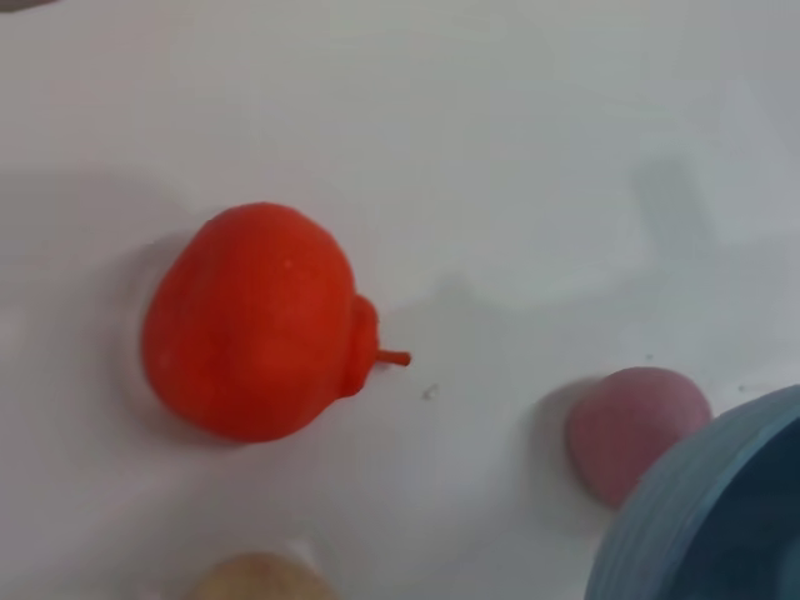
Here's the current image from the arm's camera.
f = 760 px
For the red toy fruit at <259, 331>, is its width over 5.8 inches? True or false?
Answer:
False.
